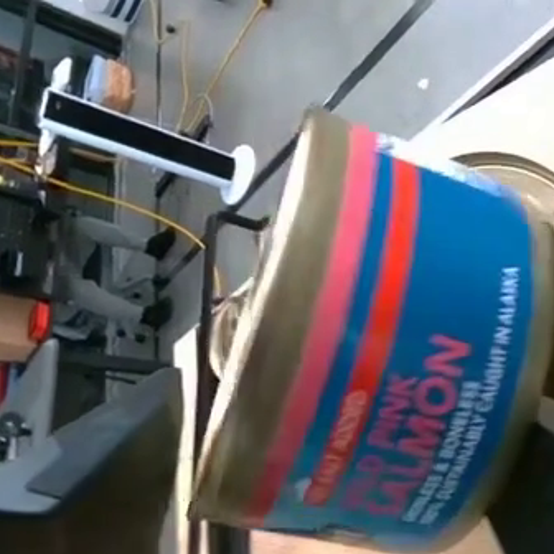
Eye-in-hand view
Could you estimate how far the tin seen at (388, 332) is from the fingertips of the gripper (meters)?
0.039

